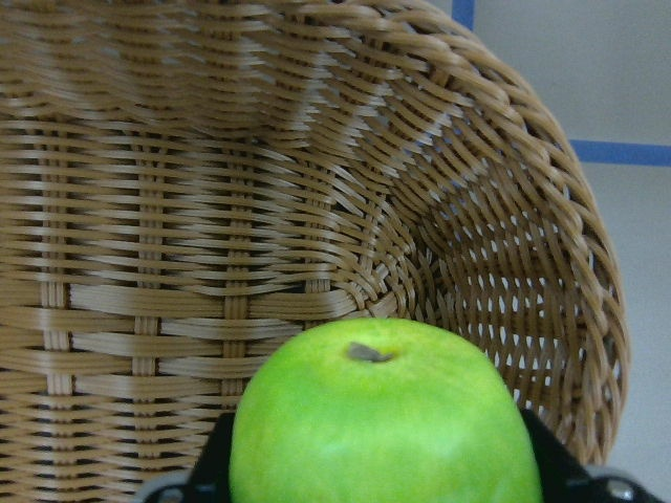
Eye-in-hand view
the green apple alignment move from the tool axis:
left by 0.00m and up by 0.02m
